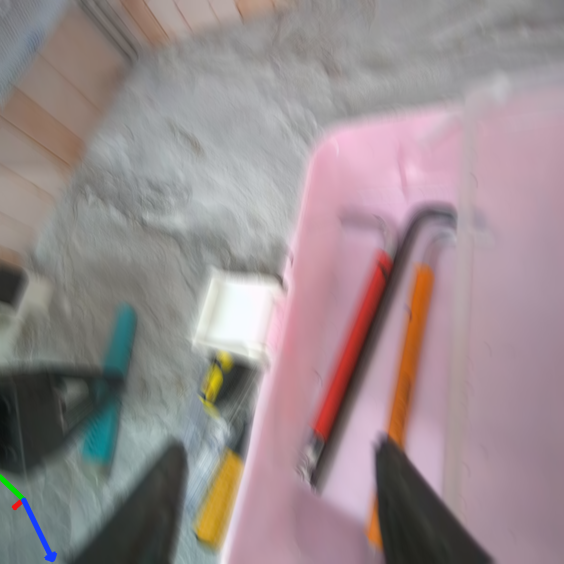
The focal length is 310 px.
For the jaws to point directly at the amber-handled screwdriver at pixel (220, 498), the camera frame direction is down.
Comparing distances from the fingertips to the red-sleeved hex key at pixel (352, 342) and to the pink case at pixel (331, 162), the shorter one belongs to the red-sleeved hex key.
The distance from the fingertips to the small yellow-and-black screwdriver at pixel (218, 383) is 15.8 cm.
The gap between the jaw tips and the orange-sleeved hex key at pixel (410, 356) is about 13.8 cm.
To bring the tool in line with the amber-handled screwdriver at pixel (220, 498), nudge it left.
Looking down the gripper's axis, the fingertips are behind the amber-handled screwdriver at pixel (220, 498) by 6.8 cm.
